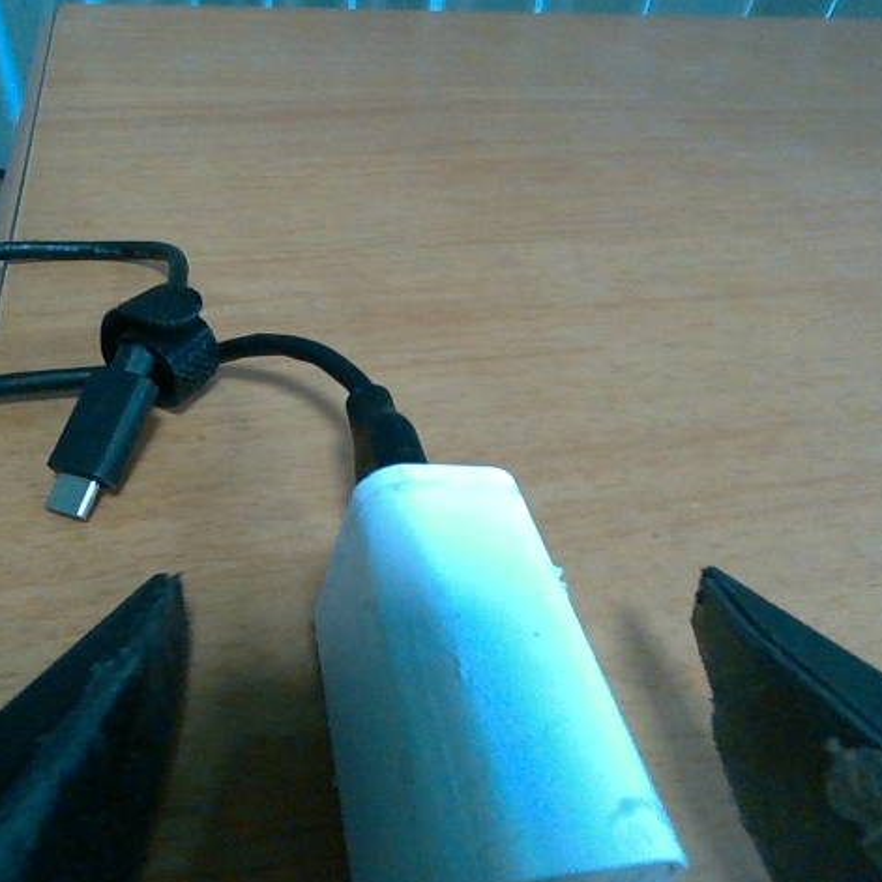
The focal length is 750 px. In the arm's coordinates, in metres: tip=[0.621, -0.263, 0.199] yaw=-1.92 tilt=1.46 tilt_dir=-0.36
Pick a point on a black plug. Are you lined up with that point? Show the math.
Black plug: pixel (98, 448)
Spot straight below the gripper: (431, 591)
Error right in the picture ≈ -0.055 m
Error up in the picture ≈ 0.033 m
Picture right, in the arm's axes = (cos(yaw), sin(yaw)) = (cos(-1.92), sin(-1.92)) = (-0.342, -0.940)
Picture up, in the arm's axes = (-sin(yaw), cos(yaw)) = (0.940, -0.342)
Move = error right * picture right + error up * picture up = -0.055 * (-0.342, -0.940) + 0.033 * (0.940, -0.342) = (0.050, 0.040) m
Target = tip + move = (0.621, -0.263) + (0.050, 0.040) = (0.671, -0.223) m
Length of the move = sqrt(0.050^2 + 0.040^2) = 0.064 m
Lined up (within 0.02 m)? 0.064 >= 0.02, so no
